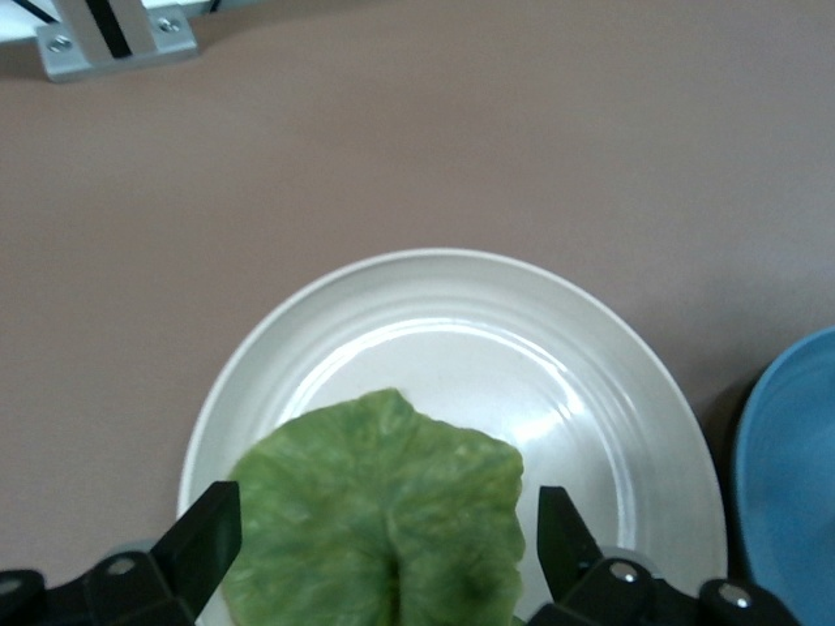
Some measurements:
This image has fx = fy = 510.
Tell me whether the beige plate located at (x=457, y=314) is left or right of the end effector. Confirmed: right.
Please report the distance between the fingertips and the lettuce located at (x=377, y=506). (in cm) About 0.8 cm from the lettuce located at (x=377, y=506).
Before grasping, in my camera's picture, do I need to go up or down to point straight at the beige plate located at (x=457, y=314)? Up, in the image.
How far off is the beige plate located at (x=457, y=314) from whoever took this picture, in cm? The beige plate located at (x=457, y=314) sits about 22.9 cm away.
